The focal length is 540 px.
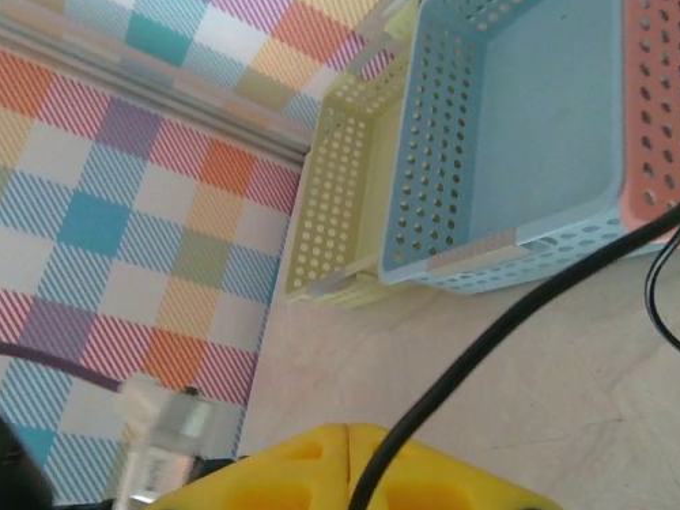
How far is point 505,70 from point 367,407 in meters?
0.348

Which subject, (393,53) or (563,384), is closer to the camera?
(563,384)

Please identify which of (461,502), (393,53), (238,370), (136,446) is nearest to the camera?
(461,502)

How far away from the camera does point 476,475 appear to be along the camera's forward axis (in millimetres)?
72

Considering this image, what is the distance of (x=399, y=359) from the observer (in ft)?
1.668

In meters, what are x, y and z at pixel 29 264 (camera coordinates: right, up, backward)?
(-0.454, -0.014, -0.775)

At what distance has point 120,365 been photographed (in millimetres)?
807

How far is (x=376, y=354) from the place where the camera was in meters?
0.546

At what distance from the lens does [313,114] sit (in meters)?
0.899

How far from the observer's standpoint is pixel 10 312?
2.467 feet

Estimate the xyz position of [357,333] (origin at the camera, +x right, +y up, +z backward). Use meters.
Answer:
(0.019, -0.087, -0.593)

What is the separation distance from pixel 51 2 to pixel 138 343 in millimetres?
514

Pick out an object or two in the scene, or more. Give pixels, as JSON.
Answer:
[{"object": "black cable", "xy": [522, 310]}]

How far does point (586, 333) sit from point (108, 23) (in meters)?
0.769

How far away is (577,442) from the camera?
31.9 centimetres

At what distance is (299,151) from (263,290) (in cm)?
27.1

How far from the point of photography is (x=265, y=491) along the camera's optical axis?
2.84 inches

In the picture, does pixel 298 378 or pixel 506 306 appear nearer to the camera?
pixel 506 306
